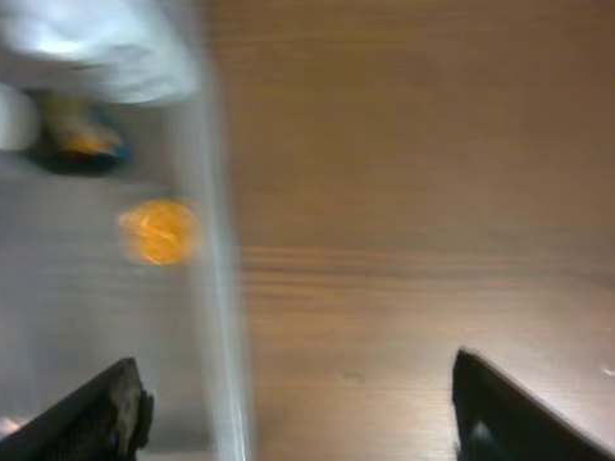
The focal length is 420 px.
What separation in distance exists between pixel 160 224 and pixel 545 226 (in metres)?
0.271

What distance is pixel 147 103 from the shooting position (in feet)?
0.951

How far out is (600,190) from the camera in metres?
0.297

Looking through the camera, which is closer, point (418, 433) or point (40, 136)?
point (40, 136)

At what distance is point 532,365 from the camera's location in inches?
11.90

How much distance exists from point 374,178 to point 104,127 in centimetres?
18.5

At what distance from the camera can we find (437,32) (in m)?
0.292

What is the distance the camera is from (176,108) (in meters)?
0.293

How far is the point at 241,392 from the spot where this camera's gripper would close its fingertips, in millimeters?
228

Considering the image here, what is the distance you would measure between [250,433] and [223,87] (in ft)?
0.829

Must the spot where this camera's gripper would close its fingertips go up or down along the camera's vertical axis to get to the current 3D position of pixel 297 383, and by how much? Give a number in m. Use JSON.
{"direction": "down", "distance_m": 0.077}

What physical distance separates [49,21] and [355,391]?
0.291 metres

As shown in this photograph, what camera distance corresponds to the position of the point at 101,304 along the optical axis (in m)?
0.299

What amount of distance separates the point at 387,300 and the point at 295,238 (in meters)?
0.079

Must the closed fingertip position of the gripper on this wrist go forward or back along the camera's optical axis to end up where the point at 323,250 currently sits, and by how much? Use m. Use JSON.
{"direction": "forward", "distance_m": 0.203}

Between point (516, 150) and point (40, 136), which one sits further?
point (516, 150)

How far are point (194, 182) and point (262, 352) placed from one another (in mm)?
133

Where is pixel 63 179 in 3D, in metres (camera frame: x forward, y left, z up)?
(0.295, 0.181, 0.038)

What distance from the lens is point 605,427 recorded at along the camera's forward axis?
0.999 feet

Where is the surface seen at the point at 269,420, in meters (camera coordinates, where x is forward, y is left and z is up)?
(0.303, 0.028, -0.140)

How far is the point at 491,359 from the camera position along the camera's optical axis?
302 mm

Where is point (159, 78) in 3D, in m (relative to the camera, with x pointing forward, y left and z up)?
(0.243, 0.089, 0.091)

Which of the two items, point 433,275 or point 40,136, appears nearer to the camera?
point 40,136

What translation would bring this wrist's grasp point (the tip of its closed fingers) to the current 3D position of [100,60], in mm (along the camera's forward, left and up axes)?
(113, 101, 123)

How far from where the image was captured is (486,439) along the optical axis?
8.3cm
